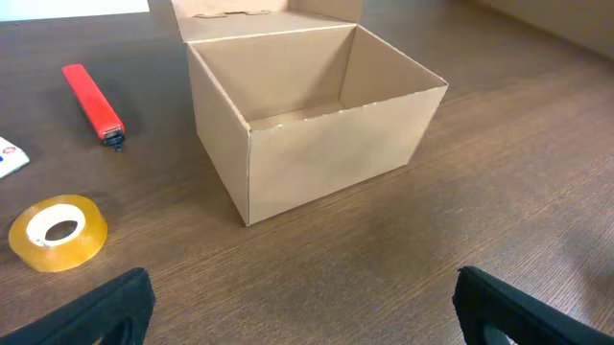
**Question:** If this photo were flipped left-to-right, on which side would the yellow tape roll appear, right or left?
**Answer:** right

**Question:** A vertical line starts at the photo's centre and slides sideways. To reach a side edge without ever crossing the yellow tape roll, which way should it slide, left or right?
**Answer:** right

